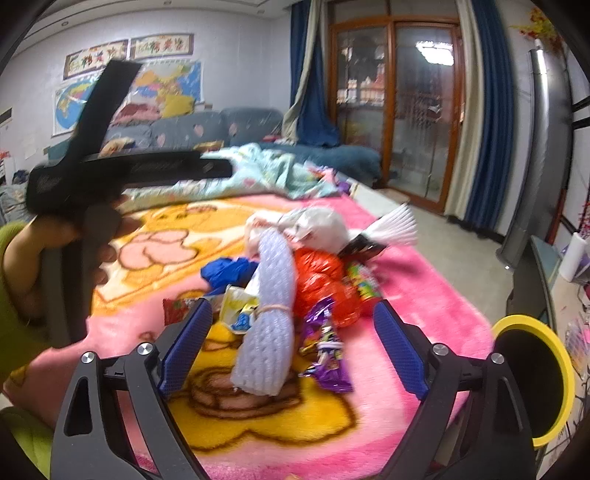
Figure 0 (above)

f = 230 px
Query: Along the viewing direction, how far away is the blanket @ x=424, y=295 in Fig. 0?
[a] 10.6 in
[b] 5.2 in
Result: a
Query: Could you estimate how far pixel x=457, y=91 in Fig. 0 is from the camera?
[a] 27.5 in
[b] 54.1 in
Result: b
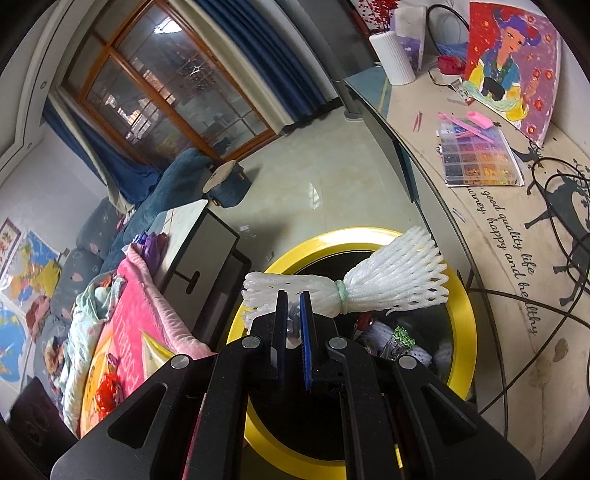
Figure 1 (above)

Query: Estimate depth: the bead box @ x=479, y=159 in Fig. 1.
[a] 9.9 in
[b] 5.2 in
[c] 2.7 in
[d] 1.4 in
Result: a
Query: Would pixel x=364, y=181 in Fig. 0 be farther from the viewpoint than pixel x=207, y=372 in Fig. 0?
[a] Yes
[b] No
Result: a
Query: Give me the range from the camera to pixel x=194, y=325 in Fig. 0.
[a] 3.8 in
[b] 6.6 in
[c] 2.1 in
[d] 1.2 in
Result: a
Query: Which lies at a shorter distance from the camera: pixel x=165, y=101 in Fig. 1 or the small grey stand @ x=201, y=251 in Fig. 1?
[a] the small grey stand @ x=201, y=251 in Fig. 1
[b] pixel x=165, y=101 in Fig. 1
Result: a
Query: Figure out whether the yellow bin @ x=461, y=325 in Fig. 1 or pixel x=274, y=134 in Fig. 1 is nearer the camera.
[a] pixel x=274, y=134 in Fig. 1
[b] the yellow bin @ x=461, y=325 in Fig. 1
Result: b
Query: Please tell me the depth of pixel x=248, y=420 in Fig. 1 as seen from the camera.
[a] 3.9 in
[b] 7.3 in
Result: b
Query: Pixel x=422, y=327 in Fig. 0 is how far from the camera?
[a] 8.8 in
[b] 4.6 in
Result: a
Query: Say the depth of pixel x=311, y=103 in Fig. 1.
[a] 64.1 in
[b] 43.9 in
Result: a
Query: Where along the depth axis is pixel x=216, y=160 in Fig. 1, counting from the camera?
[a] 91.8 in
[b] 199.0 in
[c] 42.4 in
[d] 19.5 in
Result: a
